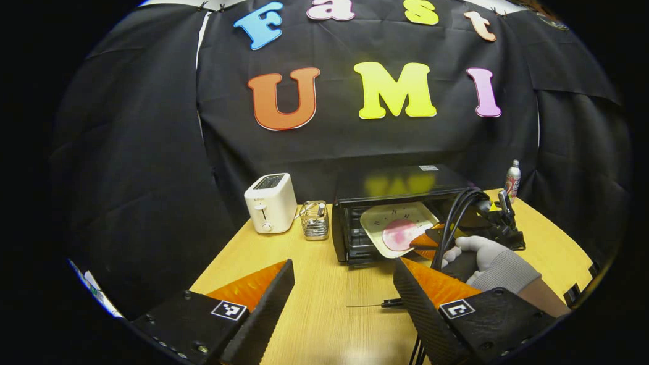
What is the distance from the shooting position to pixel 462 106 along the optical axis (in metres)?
0.68

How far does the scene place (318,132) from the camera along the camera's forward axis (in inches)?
31.32

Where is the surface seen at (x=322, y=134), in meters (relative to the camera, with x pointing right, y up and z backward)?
(-0.013, 0.227, -0.797)

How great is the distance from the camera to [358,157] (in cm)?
80.6

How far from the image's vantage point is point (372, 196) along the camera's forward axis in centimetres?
37.4

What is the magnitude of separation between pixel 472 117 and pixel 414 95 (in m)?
0.31

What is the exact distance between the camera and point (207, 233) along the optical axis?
77.5 centimetres

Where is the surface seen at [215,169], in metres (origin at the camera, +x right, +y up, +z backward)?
(-0.512, 0.067, -0.824)

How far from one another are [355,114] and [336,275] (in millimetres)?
680

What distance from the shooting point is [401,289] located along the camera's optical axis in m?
0.12

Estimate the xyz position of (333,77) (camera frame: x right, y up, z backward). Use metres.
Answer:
(0.027, 0.505, -0.728)

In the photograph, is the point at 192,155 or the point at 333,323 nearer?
the point at 333,323

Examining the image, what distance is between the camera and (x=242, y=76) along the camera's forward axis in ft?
2.36

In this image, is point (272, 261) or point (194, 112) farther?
point (194, 112)

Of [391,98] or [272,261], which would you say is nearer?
[272,261]

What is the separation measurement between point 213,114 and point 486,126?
129.8 cm

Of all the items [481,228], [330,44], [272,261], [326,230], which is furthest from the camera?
[330,44]

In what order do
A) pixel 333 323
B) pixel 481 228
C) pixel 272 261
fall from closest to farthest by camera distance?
pixel 481 228
pixel 333 323
pixel 272 261

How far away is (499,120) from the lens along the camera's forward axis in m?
0.65

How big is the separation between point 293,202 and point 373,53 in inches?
31.29

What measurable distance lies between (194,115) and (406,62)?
0.97 m

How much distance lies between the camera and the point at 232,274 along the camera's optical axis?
419 mm

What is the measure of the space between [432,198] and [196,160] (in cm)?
87.9
